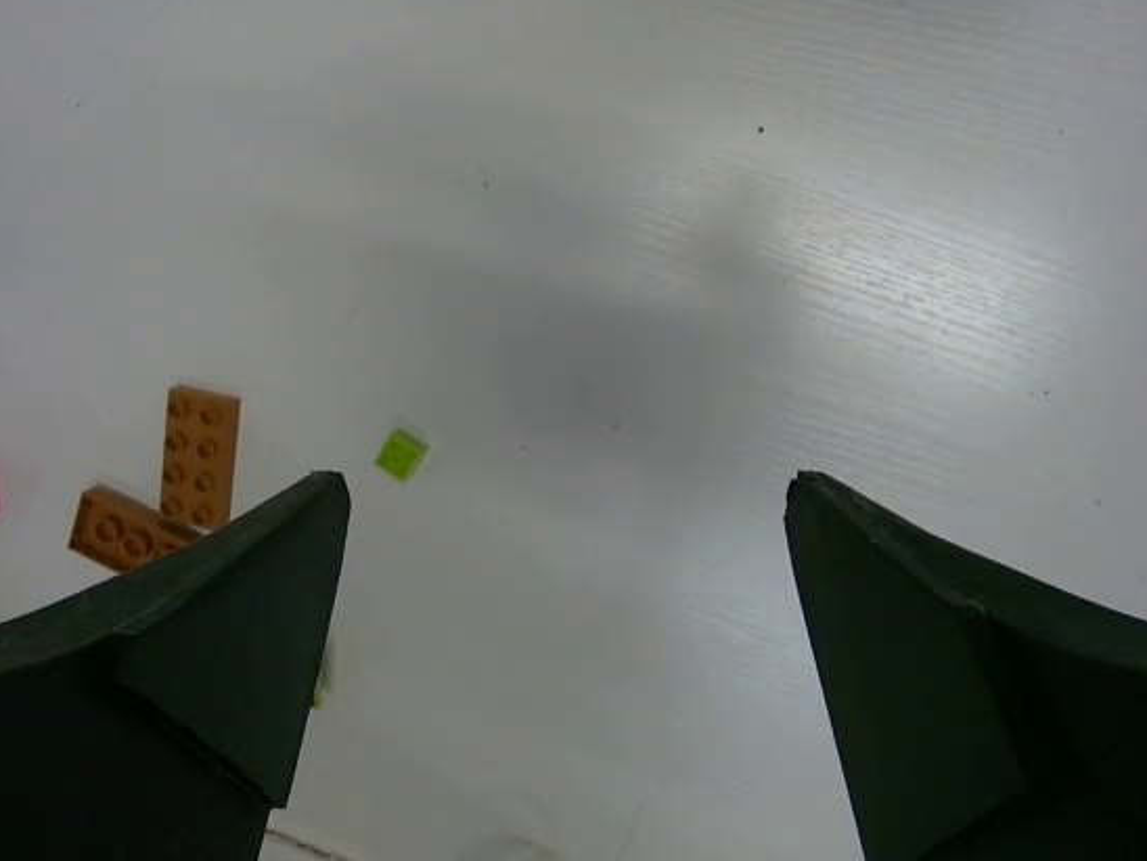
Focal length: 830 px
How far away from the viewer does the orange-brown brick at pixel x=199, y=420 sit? 14.5 in
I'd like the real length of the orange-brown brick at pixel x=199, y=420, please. 2.5 in
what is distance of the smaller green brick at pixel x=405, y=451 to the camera 14.1 in
